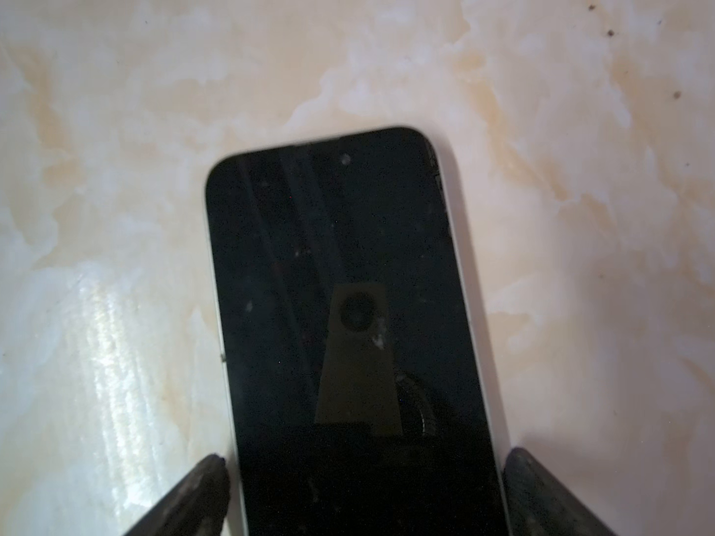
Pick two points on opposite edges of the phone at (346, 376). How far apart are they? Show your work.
Actual size ~ 7.0 cm
Edges: (230, 397), (474, 354)
Size in pixels = sqrt((474 - 230)**2 + (397 - 354)**2) = 248 px
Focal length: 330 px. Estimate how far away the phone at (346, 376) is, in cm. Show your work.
Distance from the camera = focal length * actual size / size in pixels = 330 * 7.0 / 248 = 9.3 cm
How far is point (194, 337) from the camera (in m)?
0.102
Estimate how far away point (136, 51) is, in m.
0.113
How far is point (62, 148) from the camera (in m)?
0.108
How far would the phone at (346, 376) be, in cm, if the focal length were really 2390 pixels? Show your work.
Distance from the camera = focal length * actual size / size in pixels = 2390 * 7.0 / 248 = 67.5 cm
